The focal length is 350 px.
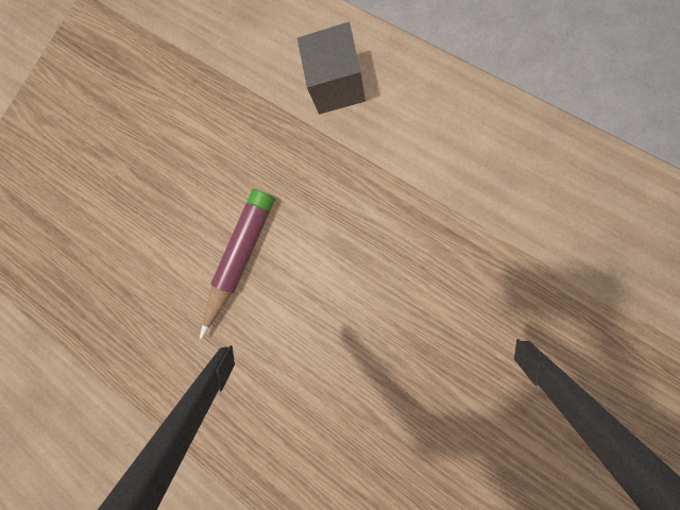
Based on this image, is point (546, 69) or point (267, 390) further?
point (546, 69)

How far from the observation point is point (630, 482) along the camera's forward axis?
0.08 meters

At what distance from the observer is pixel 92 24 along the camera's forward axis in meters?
0.29

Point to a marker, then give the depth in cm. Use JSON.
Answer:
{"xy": [237, 254], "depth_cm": 23.2}

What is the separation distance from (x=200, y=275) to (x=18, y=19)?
0.29 meters

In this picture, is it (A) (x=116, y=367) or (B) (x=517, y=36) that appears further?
(B) (x=517, y=36)

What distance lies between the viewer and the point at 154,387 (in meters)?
0.25

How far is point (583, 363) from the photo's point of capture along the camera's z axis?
0.684 feet

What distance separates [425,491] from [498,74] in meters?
0.91

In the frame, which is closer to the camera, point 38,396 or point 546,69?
point 38,396

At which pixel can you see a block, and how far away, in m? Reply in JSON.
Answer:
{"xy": [332, 68], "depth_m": 0.214}

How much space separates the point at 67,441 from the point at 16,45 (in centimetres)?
33.3

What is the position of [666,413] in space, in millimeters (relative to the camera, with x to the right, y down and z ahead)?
(189, 92, 200)

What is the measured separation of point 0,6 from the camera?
306mm

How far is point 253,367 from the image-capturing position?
0.24m

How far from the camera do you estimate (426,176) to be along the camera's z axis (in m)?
0.23

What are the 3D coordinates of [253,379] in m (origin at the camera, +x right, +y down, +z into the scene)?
(-0.060, 0.087, 0.240)

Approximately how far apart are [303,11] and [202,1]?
0.278 feet

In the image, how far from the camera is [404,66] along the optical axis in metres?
0.24
